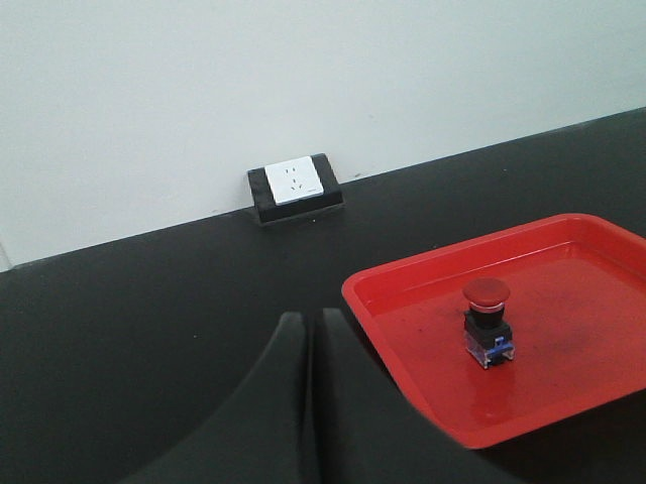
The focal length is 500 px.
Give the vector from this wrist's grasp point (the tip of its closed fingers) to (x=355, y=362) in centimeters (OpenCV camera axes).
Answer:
(0.8, -0.4, -3.0)

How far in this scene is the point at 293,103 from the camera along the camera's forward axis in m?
0.867

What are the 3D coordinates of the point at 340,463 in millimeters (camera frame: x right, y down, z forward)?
(4, 31, 65)

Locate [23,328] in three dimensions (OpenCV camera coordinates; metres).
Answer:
(-0.381, 0.143, 0.663)

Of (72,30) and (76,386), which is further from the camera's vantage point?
(72,30)

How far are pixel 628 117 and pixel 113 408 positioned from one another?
3.424ft

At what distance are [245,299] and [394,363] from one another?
0.831ft

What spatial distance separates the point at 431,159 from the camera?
3.196ft

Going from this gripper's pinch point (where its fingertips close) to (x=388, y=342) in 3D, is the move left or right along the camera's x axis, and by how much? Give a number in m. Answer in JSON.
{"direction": "right", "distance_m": 0.071}

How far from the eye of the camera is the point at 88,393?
1.712 feet

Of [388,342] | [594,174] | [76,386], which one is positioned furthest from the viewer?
[594,174]

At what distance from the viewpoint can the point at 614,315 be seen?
1.614 ft

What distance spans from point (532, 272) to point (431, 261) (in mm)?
114

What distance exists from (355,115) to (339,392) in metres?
0.855

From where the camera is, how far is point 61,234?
2.815 ft

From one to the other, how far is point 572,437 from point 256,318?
0.342 metres

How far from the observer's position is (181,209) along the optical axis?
89.3 centimetres

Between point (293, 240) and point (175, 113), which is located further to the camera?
point (175, 113)

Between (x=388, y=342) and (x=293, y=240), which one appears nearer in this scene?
(x=388, y=342)

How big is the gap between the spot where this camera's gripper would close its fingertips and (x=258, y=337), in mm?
455

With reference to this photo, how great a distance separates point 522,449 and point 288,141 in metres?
0.633

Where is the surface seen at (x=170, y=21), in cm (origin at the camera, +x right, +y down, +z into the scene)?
(-21.8, -30.5, 77.0)

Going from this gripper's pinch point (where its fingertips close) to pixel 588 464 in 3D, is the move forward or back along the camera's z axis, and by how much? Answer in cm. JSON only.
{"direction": "forward", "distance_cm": 24.1}

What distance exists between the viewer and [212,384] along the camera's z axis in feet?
1.655

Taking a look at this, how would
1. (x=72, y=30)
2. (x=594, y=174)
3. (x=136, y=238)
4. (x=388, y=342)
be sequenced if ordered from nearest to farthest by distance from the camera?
1. (x=388, y=342)
2. (x=72, y=30)
3. (x=594, y=174)
4. (x=136, y=238)

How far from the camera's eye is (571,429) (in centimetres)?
38.9

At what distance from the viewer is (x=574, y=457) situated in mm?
368
